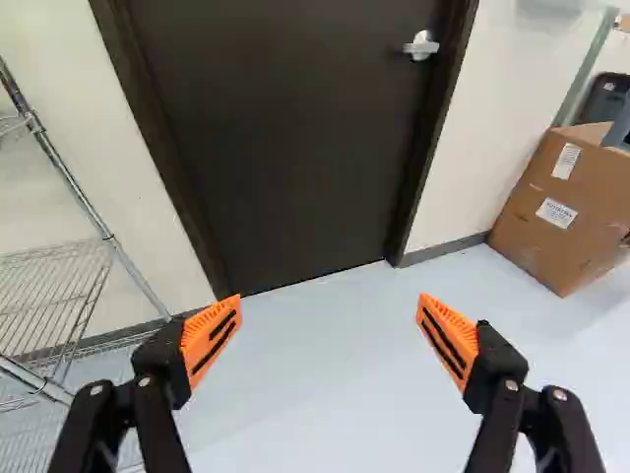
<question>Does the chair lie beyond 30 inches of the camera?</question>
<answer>I can't tell, because I don't see any chair.</answer>
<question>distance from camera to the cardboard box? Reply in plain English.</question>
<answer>Somewhere near 45.2 inches.</answer>
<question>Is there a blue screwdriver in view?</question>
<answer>No</answer>
